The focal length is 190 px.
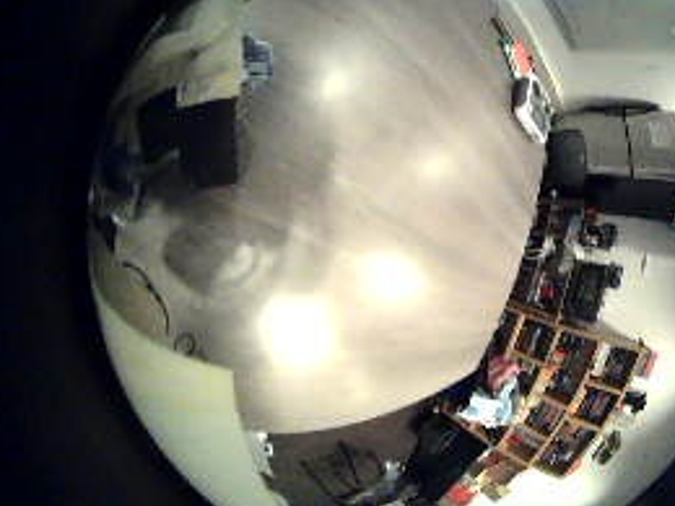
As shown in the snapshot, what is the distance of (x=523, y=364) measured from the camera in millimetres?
1101

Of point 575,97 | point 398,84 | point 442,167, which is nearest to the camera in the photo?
point 398,84

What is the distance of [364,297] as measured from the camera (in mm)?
255

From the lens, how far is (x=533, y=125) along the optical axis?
9.19 inches

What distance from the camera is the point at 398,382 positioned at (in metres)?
0.311

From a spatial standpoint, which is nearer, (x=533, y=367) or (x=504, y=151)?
(x=504, y=151)

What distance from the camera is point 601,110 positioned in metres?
0.258

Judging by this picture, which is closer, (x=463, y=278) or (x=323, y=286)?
(x=323, y=286)

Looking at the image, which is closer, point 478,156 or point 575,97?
point 478,156

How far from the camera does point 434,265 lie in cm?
27.7

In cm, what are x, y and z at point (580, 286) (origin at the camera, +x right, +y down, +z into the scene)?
(191.0, 39.5, 74.4)

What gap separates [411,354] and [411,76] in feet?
1.436

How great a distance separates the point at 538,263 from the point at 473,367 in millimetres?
1599

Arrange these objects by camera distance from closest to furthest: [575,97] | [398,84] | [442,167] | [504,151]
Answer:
[398,84] → [442,167] → [504,151] → [575,97]

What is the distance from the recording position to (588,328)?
0.643 metres

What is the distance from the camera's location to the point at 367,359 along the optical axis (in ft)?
0.915

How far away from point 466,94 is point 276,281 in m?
0.401

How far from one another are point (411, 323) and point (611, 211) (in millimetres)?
2176

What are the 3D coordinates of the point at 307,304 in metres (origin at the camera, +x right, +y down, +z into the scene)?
(-0.036, 0.058, 0.238)

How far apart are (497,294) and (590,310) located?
1541 millimetres

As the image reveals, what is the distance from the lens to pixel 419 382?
329mm

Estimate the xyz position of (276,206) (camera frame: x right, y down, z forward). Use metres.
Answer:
(-0.064, -0.044, 0.207)

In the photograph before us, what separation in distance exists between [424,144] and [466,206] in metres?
0.132
